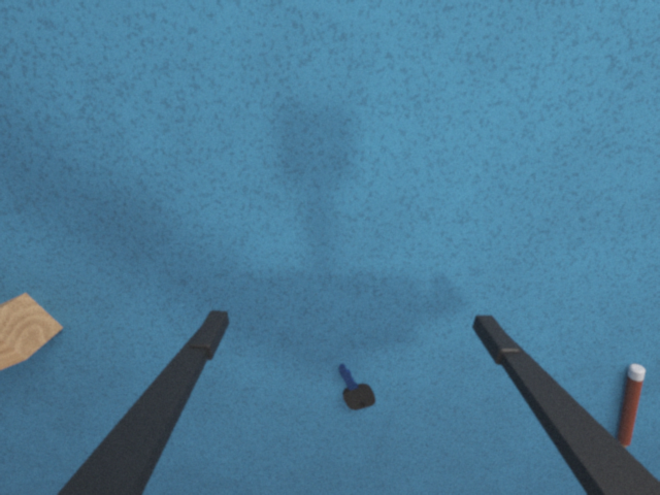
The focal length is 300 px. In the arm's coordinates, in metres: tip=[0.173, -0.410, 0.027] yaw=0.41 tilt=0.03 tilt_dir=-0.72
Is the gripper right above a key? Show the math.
Key: at (356, 391)
Where the gripper would land: (345, 263)
Error right in the image ≈ 0.012 m
Error up in the image ≈ -0.099 m
Image right, in the arm's axes = (cos(yaw), sin(yaw)) = (cos(0.41), sin(0.41)) = (0.917, 0.399)
Image up, in the arm's axes = (-sin(yaw), cos(yaw)) = (-0.399, 0.917)
Move = error right × image right + error up × image up = 0.012 × (0.917, 0.399) + (-0.099) × (-0.399, 0.917) = (0.051, -0.086) m
Goal = tip + move = (0.173, -0.410) + (0.051, -0.086) = (0.224, -0.496) m
Distance to move = √(0.051² + (-0.086)²) = 0.100 m
Lined up (within 0.02 m)? 0.100 ≥ 0.02, so no
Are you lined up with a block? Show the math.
Block: at (23, 329)
Where the gripper would land: (345, 263)
Error right in the image ≈ -0.178 m
Error up in the image ≈ -0.035 m
Image right, in the arm's axes = (cos(yaw), sin(yaw)) = (cos(0.41), sin(0.41)) = (0.917, 0.399)
Image up, in the arm's axes = (-sin(yaw), cos(yaw)) = (-0.399, 0.917)
Move = error right × image right + error up × image up = -0.178 × (0.917, 0.399) + (-0.035) × (-0.399, 0.917) = (-0.149, -0.103) m
Goal = tip + move = (0.173, -0.410) + (-0.149, -0.103) = (0.024, -0.513) m
Distance to move = √((-0.149)² + (-0.103)²) = 0.181 m
Lined up (within 0.02 m)? 0.181 ≥ 0.02, so no
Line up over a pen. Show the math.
Pen: at (630, 403)
Where the gripper would land: (345, 263)
Error right in the image ≈ 0.206 m
Error up in the image ≈ -0.106 m
Image right, in the arm's axes = (cos(yaw), sin(yaw)) = (cos(0.41), sin(0.41)) = (0.917, 0.399)
Image up, in the arm's axes = (-sin(yaw), cos(yaw)) = (-0.399, 0.917)
Move = error right × image right + error up × image up = 0.206 × (0.917, 0.399) + (-0.106) × (-0.399, 0.917) = (0.231, -0.015) m
Goal = tip + move = (0.173, -0.410) + (0.231, -0.015) = (0.404, -0.425) m
Distance to move = √(0.231² + (-0.015)²) = 0.231 m
Already lined up (within 0.02 m)? 0.231 ≥ 0.02, so no
